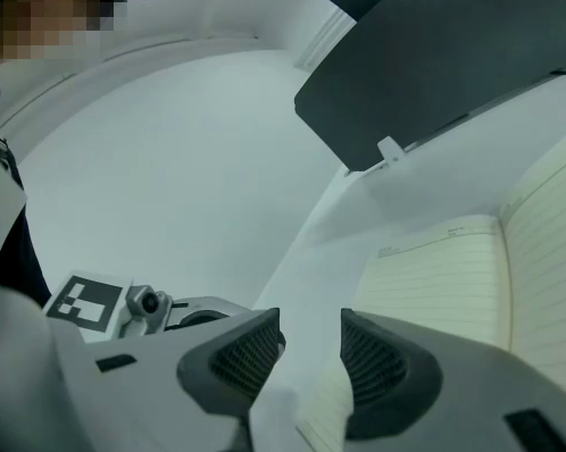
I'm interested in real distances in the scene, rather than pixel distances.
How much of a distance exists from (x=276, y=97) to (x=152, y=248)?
31.30 inches

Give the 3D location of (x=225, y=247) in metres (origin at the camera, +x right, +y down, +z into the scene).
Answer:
(-0.182, 0.066, 0.540)

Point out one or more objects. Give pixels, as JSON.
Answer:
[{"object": "dark panel", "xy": [460, 35]}]

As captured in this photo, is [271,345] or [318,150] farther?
[318,150]

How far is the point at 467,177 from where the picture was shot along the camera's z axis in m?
0.13

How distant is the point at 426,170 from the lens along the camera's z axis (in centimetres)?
20.9

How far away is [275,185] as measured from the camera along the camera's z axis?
0.62 meters

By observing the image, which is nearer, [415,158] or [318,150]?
[415,158]

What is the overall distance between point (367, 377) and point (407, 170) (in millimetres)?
323

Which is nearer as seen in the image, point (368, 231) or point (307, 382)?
point (307, 382)

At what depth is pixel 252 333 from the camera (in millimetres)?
79

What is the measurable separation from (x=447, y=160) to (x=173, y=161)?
2.441 feet

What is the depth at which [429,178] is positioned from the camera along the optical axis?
195 millimetres

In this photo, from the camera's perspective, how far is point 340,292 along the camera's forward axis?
0.21 meters

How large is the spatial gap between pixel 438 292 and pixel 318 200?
55.4cm

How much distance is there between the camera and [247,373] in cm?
7.0

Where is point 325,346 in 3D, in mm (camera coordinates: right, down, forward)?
(45, 139, 168)

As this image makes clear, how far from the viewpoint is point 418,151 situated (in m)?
0.26
